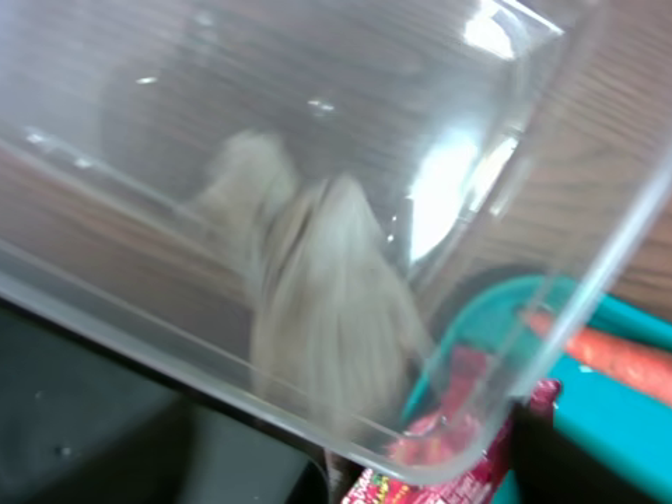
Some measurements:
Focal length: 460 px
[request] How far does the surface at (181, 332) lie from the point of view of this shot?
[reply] 0.244 m.
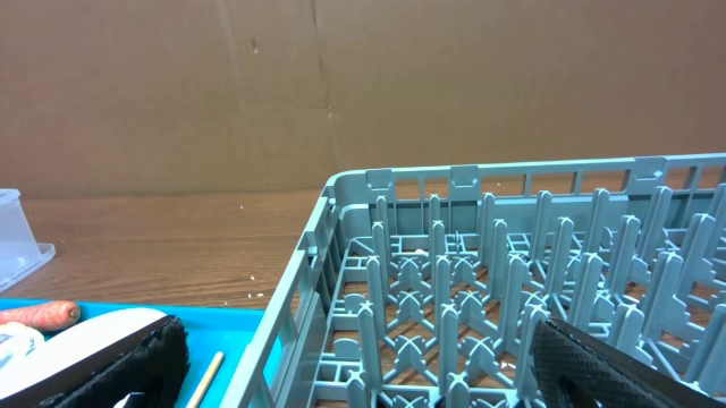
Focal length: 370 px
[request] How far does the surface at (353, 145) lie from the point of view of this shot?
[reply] 0.608 m.
